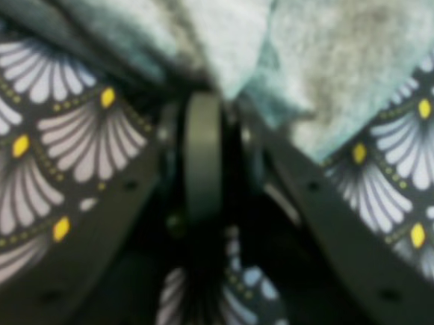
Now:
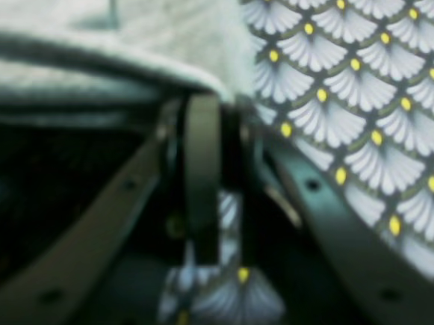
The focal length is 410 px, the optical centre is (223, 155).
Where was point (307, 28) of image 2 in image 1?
out of view
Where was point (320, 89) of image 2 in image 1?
out of view
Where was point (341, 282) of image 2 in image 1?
on the gripper
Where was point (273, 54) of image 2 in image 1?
out of view
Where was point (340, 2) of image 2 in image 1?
out of view
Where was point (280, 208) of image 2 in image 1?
on the gripper
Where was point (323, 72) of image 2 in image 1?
out of view
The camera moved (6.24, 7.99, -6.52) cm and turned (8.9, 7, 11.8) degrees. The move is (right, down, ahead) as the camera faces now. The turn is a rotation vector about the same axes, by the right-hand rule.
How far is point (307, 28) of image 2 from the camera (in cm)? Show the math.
In image 1: out of view, so can't triangulate
Estimated depth ≈ 20.0 cm
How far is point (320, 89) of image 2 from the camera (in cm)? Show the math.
In image 1: out of view, so can't triangulate
Estimated depth ≈ 18.3 cm
